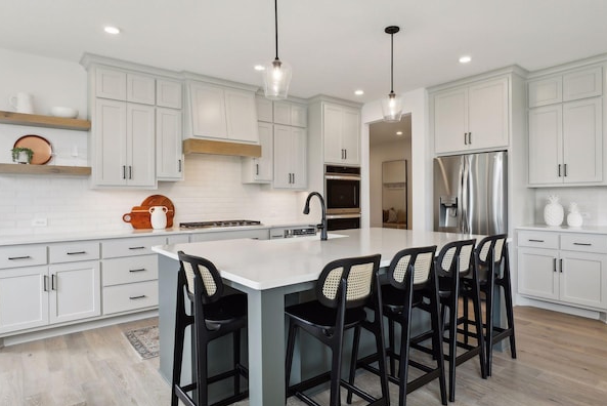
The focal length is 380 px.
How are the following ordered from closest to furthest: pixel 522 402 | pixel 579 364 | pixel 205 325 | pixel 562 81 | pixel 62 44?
pixel 205 325, pixel 522 402, pixel 579 364, pixel 62 44, pixel 562 81

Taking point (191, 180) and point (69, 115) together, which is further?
point (191, 180)

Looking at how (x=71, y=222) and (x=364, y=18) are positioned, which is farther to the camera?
(x=71, y=222)

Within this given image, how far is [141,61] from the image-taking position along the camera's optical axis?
390 cm

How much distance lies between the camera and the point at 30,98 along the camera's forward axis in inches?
143

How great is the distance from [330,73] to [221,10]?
173 centimetres

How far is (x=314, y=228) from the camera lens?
501cm

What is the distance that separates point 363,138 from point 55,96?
3951mm

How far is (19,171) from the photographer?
349 cm

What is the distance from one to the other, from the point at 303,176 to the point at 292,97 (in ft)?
3.68

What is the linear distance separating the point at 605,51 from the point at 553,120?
773 mm

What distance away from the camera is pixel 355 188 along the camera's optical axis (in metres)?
5.71

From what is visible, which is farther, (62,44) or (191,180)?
(191,180)

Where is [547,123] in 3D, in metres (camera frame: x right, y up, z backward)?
(2.74, 0.89, -4.24)

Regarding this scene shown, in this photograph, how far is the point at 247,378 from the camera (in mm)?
2193

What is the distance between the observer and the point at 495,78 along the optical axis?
4.25 m

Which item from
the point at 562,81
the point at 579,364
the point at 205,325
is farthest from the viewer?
the point at 562,81

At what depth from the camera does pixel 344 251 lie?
2.31 meters

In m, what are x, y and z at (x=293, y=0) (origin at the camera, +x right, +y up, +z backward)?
(-0.07, 1.47, -2.77)

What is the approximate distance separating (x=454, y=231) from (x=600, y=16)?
97.3 inches

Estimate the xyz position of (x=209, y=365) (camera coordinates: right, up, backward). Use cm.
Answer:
(-53, -92, -216)

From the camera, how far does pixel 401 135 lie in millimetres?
8316

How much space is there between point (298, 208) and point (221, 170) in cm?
136
